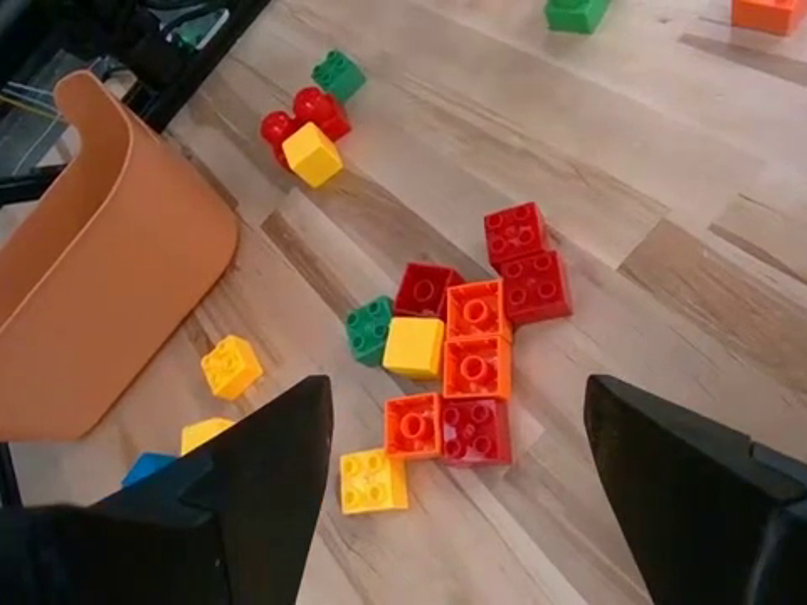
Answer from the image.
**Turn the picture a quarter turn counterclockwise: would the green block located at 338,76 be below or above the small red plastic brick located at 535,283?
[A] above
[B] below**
B

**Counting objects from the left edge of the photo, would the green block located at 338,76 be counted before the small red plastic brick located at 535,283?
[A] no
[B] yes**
B

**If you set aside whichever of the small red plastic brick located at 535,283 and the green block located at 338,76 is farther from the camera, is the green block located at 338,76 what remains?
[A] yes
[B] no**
B

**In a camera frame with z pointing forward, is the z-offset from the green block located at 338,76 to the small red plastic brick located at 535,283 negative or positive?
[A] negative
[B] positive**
A

